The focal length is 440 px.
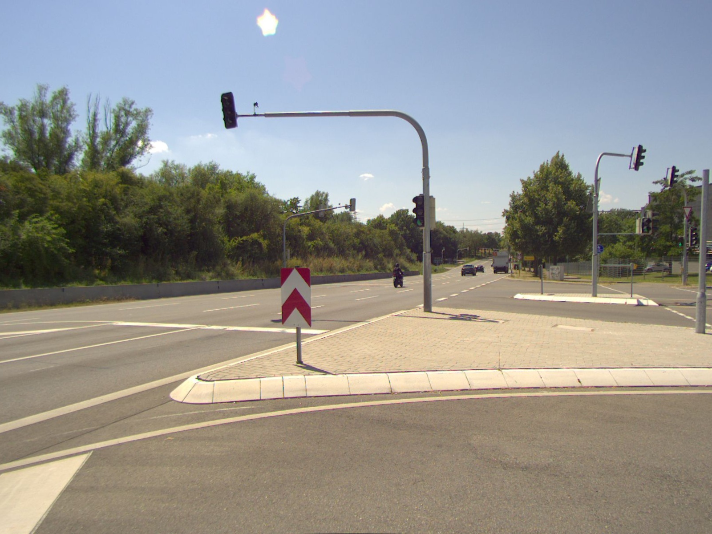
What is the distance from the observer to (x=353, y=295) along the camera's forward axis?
65.7 ft

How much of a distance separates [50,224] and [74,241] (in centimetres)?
167

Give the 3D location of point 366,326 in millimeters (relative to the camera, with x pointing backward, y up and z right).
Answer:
(-8883, -1158, 217)

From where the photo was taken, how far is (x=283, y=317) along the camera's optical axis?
5.85m

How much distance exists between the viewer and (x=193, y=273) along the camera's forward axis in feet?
95.4

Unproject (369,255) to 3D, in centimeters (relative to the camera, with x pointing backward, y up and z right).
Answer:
(-6149, 157, 190)

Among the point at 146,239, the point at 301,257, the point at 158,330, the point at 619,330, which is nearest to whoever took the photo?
the point at 619,330

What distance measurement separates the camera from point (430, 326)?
886cm

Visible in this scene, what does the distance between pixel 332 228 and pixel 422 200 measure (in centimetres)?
4434

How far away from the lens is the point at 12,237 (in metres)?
20.0

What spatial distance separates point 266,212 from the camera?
41.7 m

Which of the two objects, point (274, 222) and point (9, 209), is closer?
point (9, 209)

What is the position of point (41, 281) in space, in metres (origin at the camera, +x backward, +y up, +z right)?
(-21.04, -0.65, -15.05)

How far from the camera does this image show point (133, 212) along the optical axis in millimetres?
27425

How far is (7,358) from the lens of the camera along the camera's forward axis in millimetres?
7204

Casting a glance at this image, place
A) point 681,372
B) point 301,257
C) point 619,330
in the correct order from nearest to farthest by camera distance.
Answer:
point 681,372
point 619,330
point 301,257

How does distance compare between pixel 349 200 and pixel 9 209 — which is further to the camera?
pixel 349 200

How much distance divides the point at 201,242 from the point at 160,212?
364 centimetres

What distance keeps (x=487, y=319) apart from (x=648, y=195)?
45133mm

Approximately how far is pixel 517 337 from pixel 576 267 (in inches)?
2766

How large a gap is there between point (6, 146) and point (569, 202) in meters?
44.7

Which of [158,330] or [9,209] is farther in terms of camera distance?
[9,209]

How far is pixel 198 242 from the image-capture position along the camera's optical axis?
3179cm
